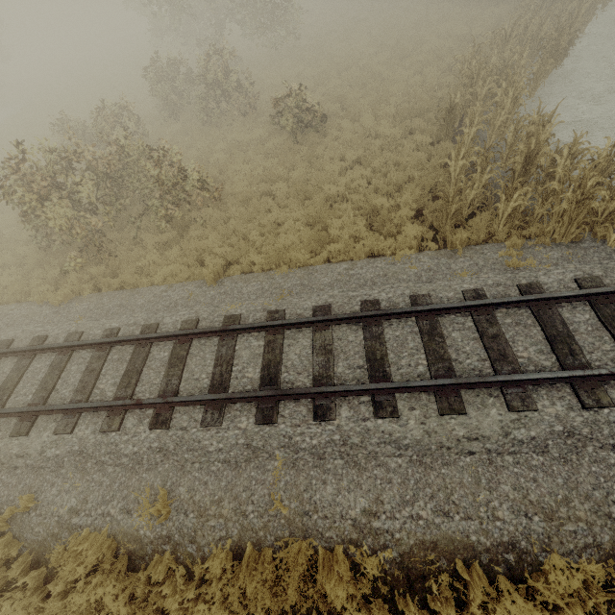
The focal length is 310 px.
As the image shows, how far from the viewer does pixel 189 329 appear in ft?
23.0

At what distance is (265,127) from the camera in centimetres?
1379

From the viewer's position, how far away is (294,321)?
638 cm

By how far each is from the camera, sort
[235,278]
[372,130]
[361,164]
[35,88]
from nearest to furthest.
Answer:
[235,278]
[361,164]
[372,130]
[35,88]

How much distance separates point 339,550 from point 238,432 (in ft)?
7.61

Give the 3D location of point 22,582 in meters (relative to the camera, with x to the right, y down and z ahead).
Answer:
(-4.80, 4.64, 5.18)

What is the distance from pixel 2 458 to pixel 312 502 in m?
6.21

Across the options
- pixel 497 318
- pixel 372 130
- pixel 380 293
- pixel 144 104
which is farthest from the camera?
pixel 144 104

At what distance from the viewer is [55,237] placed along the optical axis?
959 cm

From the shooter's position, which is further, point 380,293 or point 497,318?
point 380,293

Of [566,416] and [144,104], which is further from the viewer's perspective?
[144,104]

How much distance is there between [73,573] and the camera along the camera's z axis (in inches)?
188

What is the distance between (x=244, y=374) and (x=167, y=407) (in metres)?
1.57

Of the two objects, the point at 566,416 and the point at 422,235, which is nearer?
the point at 566,416

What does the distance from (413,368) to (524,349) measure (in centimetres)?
192

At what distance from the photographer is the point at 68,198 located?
9.54m

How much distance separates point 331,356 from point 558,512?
3872 millimetres

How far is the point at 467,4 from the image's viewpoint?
20.6 m

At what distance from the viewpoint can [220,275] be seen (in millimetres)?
8227

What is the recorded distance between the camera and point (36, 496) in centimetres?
554

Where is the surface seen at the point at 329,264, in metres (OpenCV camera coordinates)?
(0.55, -1.09, 7.85)

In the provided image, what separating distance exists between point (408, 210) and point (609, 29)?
57.4 ft
